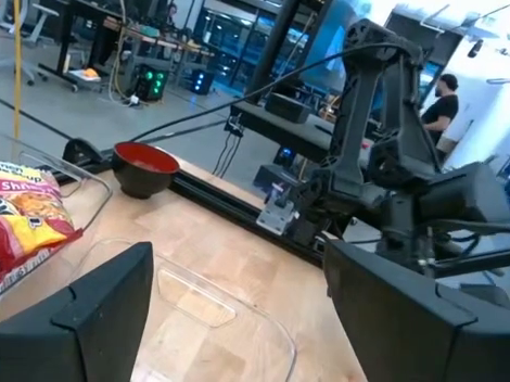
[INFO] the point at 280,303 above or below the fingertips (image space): below
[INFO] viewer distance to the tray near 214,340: 37 centimetres
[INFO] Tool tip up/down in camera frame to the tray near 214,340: down
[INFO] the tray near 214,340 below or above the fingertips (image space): below
